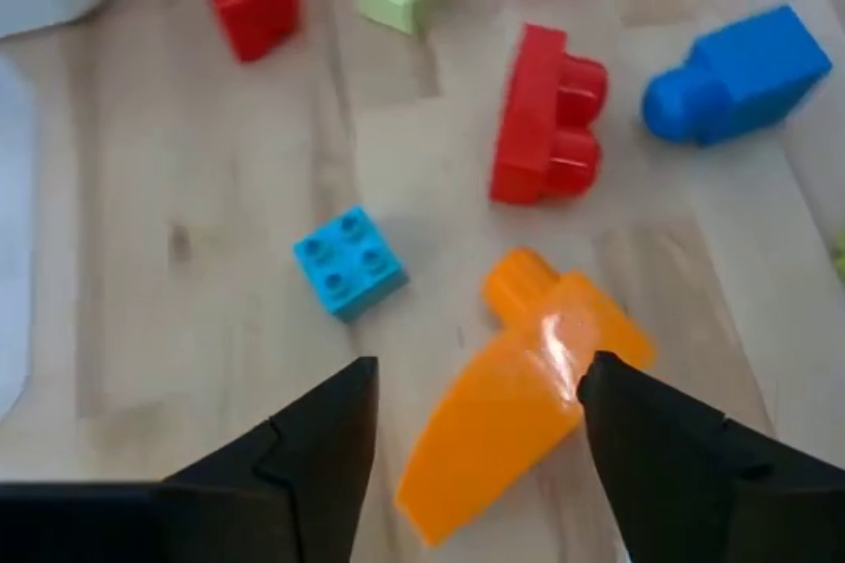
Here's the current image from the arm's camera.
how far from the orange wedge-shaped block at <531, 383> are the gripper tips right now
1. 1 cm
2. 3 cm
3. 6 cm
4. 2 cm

3

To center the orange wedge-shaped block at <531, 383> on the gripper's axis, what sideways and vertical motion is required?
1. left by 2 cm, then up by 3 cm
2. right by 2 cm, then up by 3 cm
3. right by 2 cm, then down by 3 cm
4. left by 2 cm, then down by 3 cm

3

